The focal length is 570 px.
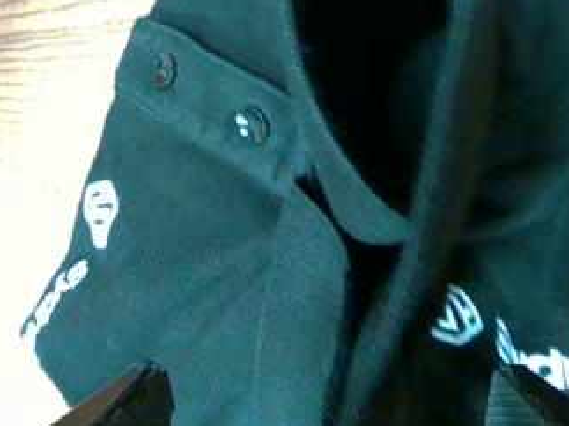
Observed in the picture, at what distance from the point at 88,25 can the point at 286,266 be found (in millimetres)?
191

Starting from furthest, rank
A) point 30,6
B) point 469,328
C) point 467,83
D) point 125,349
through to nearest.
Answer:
1. point 30,6
2. point 125,349
3. point 469,328
4. point 467,83

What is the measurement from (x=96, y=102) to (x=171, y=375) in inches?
5.81

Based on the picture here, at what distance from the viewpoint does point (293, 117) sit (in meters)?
0.17

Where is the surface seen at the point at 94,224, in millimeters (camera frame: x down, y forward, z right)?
(4, 206, -66)

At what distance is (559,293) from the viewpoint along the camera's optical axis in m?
0.12

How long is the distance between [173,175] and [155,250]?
0.97 inches

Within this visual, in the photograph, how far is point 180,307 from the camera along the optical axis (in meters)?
0.18

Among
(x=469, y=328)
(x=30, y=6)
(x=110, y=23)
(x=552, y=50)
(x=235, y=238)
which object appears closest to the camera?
(x=552, y=50)

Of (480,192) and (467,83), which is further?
(480,192)

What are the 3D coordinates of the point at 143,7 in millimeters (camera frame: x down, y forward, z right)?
(-90, 250, -61)

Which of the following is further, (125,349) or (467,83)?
(125,349)

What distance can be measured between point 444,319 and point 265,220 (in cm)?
5.8

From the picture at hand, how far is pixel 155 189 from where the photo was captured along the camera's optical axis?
0.19 m

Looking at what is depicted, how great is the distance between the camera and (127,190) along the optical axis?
0.642ft

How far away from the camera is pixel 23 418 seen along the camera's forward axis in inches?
14.34

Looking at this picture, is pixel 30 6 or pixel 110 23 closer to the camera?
pixel 110 23

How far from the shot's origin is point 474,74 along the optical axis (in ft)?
0.24

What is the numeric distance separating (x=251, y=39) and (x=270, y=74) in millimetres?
13

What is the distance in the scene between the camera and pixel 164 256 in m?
0.18

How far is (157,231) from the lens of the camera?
0.612 feet

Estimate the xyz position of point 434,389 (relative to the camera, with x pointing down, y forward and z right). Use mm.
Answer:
(48, 154, 41)

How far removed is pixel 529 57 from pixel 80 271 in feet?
0.53
